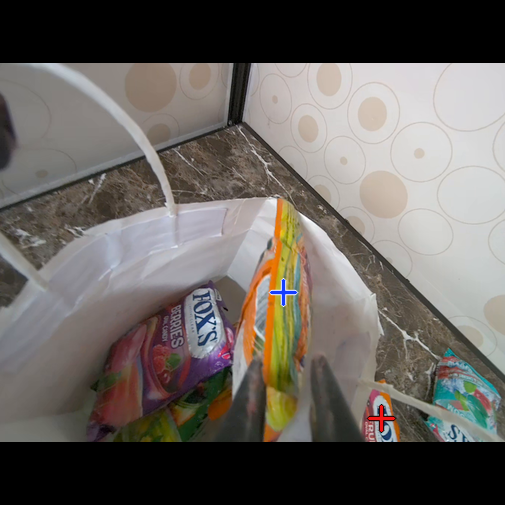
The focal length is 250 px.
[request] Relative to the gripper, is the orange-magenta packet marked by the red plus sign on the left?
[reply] nope
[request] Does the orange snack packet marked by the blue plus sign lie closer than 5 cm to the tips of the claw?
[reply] yep
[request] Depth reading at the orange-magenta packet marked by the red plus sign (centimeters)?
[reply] About 37.6 cm.
